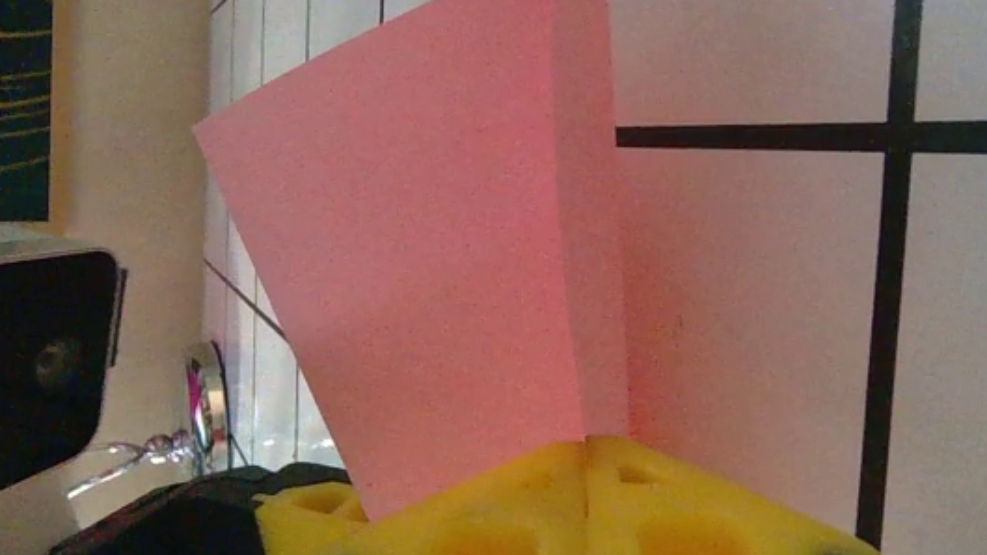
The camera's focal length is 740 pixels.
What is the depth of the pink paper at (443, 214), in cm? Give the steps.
True size ≈ 6.7 cm
Endpoints: (268, 294), (614, 137)
Apparent size = √((614 - 268)² + (294 - 137)²) = 380 px
Depth = focal length · true size / apparent size = 740 · 6.7 / 380 = 13.0 cm
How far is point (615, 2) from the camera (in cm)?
14.7
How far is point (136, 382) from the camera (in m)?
0.644
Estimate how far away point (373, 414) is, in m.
0.128
